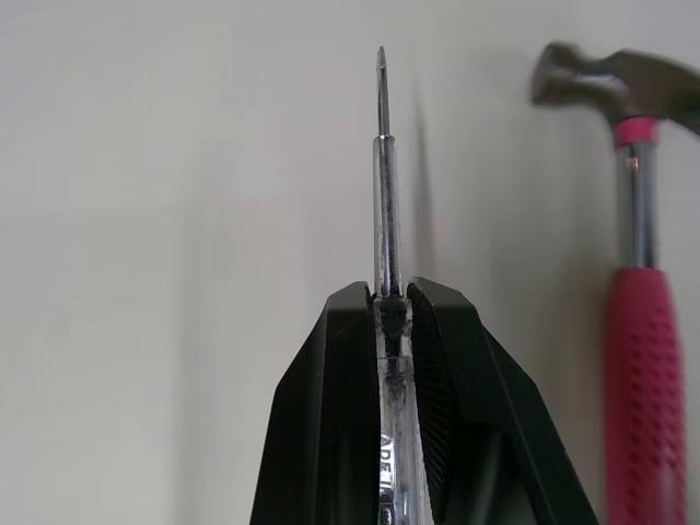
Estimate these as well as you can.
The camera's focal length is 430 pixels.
the point at (601, 233) depth estimate	0.14m
est. distance the point at (200, 494) to the point at (461, 264)	0.10m
distance from camera to the point at (629, 431)	0.12m
viewer distance to the point at (290, 378)	0.07m
depth of the point at (232, 257)	0.14m
spatial distance the point at (290, 378) to the point at (629, 431)	0.10m
